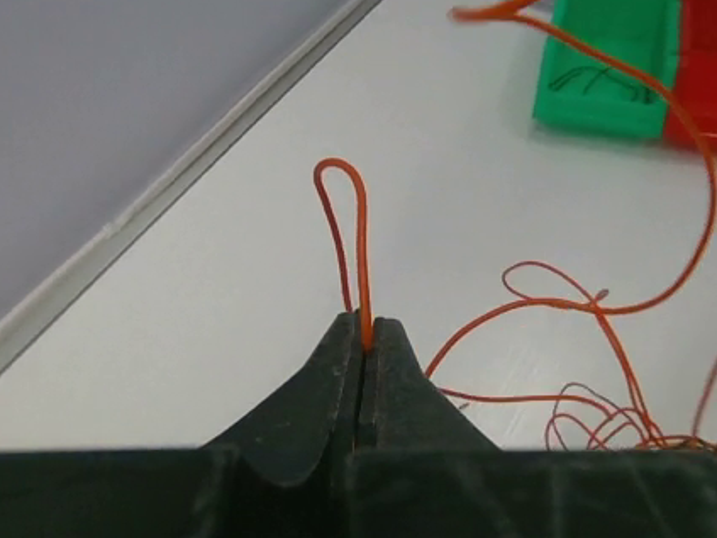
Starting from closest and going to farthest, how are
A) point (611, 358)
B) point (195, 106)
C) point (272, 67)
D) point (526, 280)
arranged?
point (611, 358)
point (526, 280)
point (195, 106)
point (272, 67)

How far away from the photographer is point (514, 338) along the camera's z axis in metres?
0.522

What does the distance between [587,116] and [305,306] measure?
1.054 ft

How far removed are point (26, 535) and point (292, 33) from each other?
783 mm

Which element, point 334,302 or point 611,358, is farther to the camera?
point 334,302

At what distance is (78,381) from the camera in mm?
539

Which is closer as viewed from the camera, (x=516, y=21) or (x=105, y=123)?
(x=105, y=123)

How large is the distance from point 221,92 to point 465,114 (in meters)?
0.257

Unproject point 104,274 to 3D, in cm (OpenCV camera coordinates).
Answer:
(-22.5, 0.4, 60.0)

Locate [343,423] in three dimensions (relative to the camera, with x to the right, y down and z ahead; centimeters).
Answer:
(-0.2, 2.0, 8.7)

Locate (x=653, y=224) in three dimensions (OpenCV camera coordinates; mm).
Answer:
(262, -39, 573)

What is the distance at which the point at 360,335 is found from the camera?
0.128 meters

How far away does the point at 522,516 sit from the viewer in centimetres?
3.1

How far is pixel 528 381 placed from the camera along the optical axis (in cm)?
50.0

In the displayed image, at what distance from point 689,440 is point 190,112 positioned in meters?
0.536

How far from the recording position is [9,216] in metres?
0.550

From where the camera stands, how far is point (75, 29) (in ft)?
1.733

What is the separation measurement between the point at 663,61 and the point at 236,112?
1.410 feet

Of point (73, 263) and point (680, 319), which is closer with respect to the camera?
point (680, 319)

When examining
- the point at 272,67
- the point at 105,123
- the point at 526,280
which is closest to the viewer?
the point at 526,280

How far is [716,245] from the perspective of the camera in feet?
1.818

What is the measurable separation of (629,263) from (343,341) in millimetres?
488

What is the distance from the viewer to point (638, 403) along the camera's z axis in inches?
18.92
